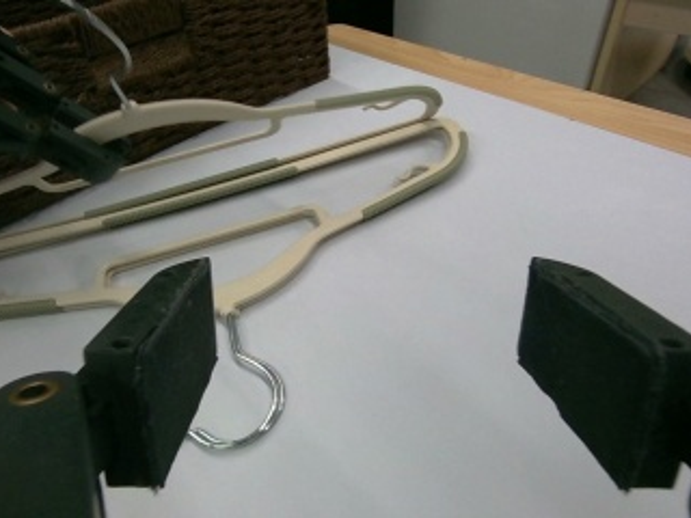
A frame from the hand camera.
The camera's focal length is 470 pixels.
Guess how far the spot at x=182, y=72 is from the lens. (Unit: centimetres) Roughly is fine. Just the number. 38
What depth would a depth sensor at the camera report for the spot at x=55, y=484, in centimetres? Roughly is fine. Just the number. 5
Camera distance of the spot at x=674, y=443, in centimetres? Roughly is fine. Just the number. 7
